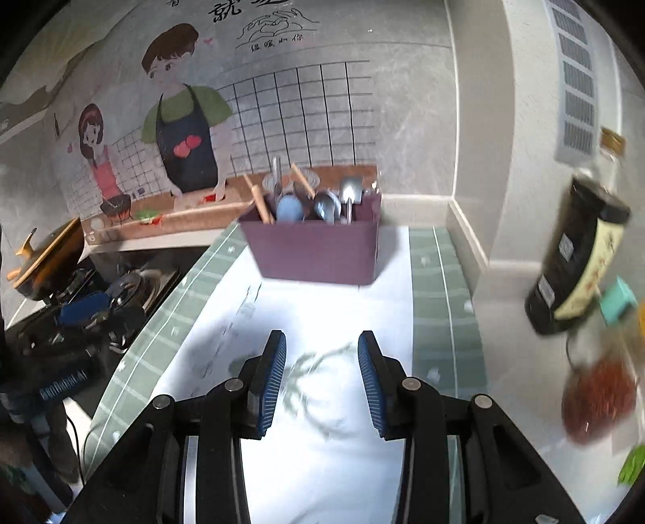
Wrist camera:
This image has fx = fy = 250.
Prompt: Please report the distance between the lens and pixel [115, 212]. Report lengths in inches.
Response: It's roughly 23.3 inches from the lens.

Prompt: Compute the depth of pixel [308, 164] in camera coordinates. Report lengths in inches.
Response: I'd say 16.9 inches.

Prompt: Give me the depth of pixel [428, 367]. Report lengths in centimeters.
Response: I'd say 23.7 centimeters.

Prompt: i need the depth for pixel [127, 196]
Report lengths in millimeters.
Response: 542 millimeters.

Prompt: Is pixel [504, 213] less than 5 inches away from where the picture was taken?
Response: no

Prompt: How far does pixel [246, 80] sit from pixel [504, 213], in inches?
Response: ~17.8 inches

